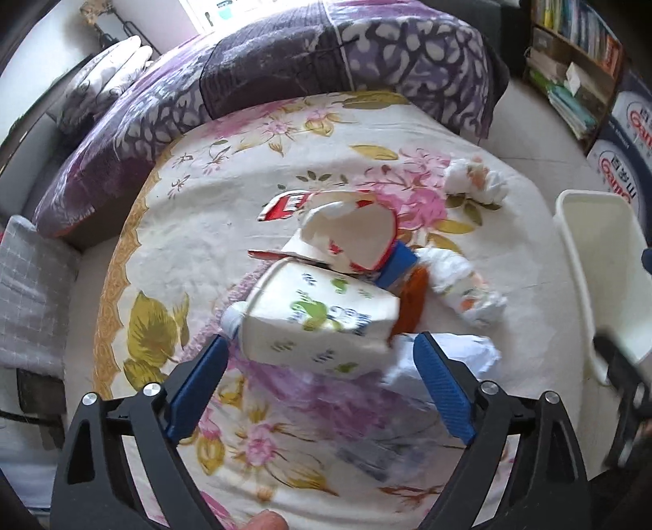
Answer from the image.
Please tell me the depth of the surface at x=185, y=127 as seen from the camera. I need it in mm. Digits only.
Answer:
389
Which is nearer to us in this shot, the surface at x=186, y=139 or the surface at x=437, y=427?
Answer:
surface at x=437, y=427
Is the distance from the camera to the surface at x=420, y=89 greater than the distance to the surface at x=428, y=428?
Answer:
Yes
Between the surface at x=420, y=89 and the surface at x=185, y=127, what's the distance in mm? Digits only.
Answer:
445
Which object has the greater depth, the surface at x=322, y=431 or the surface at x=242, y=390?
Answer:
surface at x=242, y=390
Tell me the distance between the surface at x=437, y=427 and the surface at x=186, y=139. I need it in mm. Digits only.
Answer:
548
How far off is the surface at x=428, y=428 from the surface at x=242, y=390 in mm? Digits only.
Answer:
156
